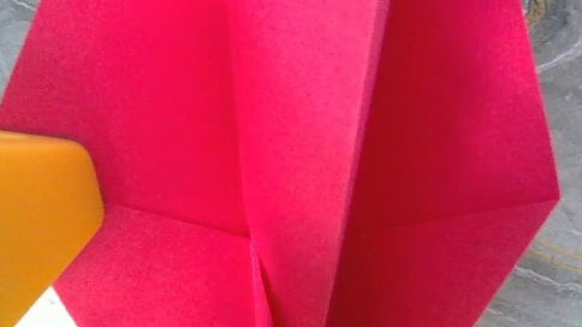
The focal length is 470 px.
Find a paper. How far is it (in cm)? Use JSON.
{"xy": [292, 79], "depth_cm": 7.1}
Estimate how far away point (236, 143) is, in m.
0.087
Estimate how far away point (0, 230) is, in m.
0.064
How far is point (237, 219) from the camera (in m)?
0.090
